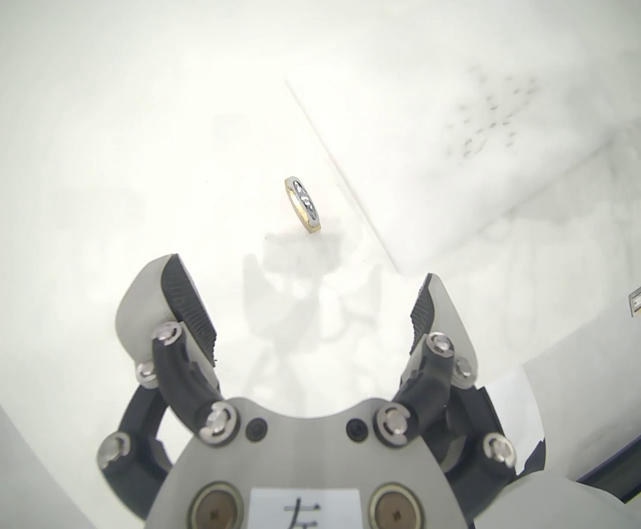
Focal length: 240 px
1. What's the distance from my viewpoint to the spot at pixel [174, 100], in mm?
It's 190 mm away.
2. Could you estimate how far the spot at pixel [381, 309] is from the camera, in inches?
Estimated at 8.9 in.
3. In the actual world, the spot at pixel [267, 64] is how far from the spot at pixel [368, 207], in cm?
14.6 cm
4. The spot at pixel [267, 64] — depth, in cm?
About 19.2 cm.
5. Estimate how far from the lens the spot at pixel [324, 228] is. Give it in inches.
It's 8.3 in away.
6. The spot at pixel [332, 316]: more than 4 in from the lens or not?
Yes.
